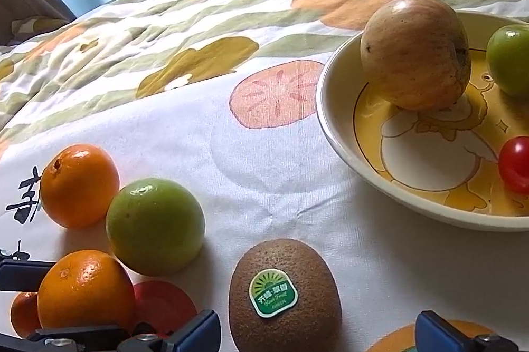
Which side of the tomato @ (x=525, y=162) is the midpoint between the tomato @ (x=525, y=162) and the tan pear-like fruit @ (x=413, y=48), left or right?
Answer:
left
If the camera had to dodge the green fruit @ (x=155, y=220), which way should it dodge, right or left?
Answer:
right
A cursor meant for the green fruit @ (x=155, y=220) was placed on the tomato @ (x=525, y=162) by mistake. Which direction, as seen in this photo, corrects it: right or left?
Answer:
left
